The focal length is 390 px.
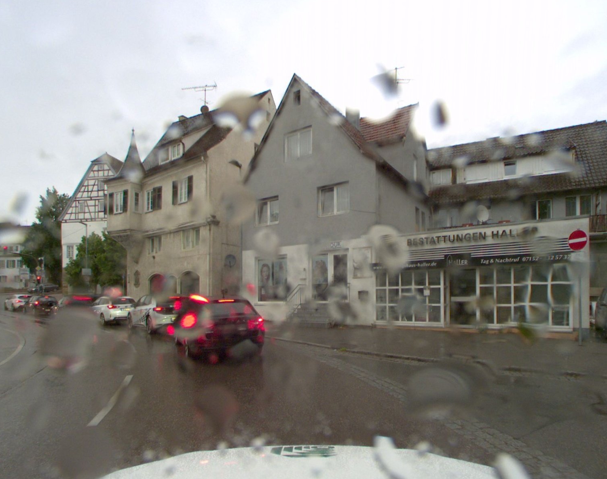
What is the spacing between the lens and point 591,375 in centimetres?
716

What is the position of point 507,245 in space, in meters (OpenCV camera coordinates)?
(7.00, 0.26, 13.67)

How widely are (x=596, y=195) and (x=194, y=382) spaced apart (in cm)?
2325

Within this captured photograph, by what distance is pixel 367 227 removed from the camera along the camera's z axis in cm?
1667

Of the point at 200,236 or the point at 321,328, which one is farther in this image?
the point at 200,236

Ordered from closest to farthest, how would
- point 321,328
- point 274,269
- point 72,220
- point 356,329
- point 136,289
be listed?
1. point 321,328
2. point 356,329
3. point 274,269
4. point 136,289
5. point 72,220

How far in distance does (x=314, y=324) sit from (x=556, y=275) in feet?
28.1

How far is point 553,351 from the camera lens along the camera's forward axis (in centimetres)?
943

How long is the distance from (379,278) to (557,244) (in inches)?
245

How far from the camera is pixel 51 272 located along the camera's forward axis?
6987 cm

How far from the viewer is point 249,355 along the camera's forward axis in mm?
8432

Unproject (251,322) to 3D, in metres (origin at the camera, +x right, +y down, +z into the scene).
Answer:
(-1.16, 1.83, 8.52)

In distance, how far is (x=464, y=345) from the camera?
10.2m

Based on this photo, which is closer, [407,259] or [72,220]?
[407,259]

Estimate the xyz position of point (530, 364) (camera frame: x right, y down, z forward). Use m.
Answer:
(4.66, 2.53, 7.82)

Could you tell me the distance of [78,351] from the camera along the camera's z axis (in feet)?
34.5

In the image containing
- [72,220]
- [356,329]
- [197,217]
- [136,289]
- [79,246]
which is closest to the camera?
[356,329]

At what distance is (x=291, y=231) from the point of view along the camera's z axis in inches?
751

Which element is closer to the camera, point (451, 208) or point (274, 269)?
point (274, 269)

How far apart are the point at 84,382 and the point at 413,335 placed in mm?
9673

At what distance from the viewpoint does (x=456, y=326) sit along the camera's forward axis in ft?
47.3

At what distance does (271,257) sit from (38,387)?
13745 mm

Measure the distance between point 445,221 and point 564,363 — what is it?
17.5m
